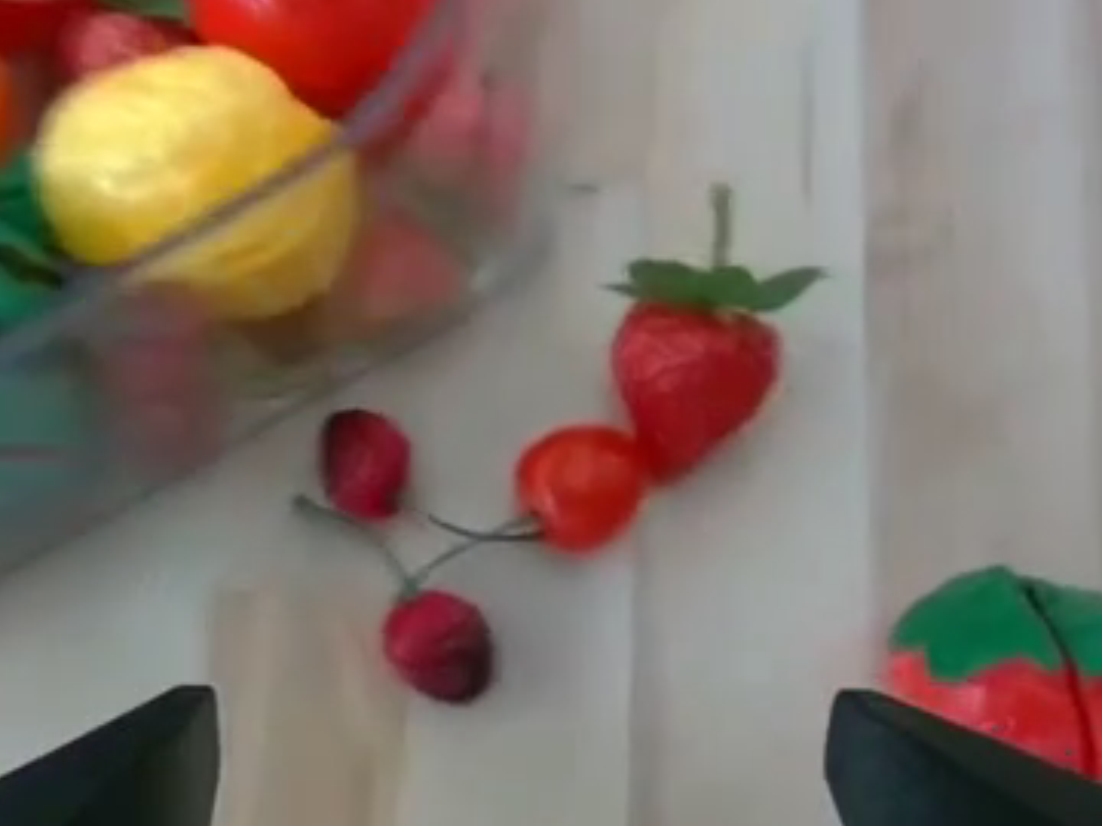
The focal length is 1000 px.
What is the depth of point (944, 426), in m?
0.198
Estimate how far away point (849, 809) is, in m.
0.103
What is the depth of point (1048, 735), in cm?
15.1
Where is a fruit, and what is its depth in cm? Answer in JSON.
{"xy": [696, 347], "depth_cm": 18.1}
